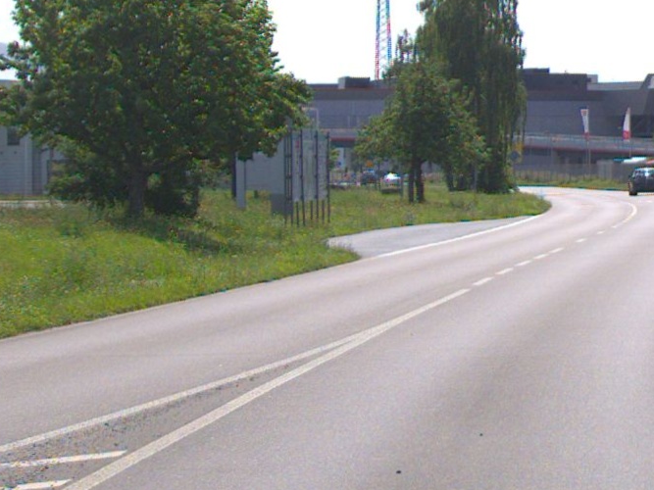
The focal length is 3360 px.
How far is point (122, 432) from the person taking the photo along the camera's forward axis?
20.4 meters

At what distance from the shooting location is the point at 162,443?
63.7ft

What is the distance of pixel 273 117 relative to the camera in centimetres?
6649

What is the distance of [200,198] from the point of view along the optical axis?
246 feet

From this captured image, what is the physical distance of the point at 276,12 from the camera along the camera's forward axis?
80.1 meters

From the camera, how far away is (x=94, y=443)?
19.5 meters

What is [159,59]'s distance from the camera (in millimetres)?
65957

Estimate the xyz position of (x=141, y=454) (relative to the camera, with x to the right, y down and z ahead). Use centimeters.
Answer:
(-102, 114, 1859)

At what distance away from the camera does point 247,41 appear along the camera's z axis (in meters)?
66.6

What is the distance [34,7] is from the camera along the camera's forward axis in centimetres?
6636
